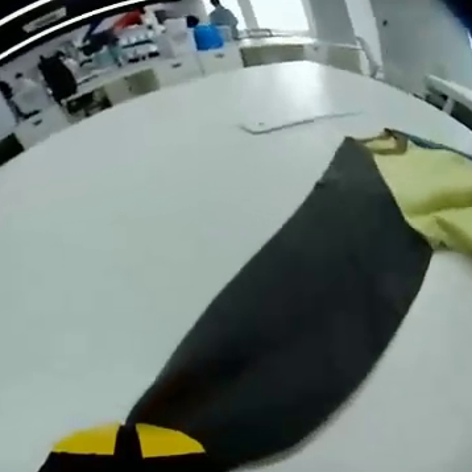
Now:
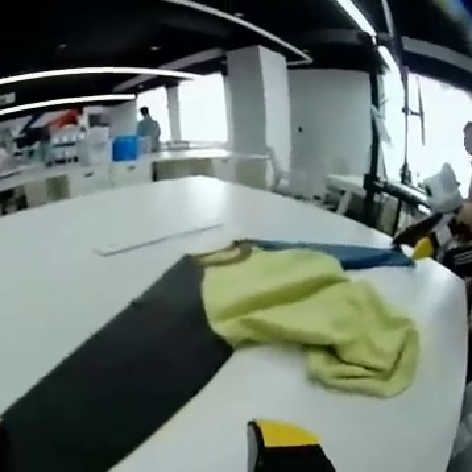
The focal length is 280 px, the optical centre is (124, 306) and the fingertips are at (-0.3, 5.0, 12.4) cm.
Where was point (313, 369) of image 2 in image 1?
out of view
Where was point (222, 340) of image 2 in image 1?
[422, 239]
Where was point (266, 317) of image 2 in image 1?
[451, 219]
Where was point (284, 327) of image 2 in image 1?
[468, 235]
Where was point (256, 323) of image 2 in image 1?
[446, 225]
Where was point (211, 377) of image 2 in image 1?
[422, 281]
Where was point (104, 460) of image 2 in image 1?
[340, 383]
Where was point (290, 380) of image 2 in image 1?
out of view
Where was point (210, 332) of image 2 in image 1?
[408, 227]
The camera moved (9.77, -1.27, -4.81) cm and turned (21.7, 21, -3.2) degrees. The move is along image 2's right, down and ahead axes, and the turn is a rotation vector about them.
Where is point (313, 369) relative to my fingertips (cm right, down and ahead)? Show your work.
Match in image 1: out of view, so can't triangulate
Depth: about 22.0 cm
Right of the camera: about 18.2 cm
Down from the camera: about 6.1 cm
From the fingertips = (right, down, depth) - fingertips = (18.2, 6.1, 22.0) - (-0.3, 5.0, 12.4) = (18.5, 1.1, 9.6) cm
Would the fingertips close on that exact spot? no
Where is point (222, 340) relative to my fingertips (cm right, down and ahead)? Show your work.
Match in image 1: (422, 239)
Lens distortion: too large to triangulate
Depth: about 27.5 cm
Right of the camera: about 10.0 cm
Down from the camera: about 3.5 cm
From the fingertips = (right, down, depth) - fingertips = (10.0, 3.5, 27.5) - (-0.3, 5.0, 12.4) = (10.3, -1.5, 15.1) cm
Would the fingertips close on that exact spot? no
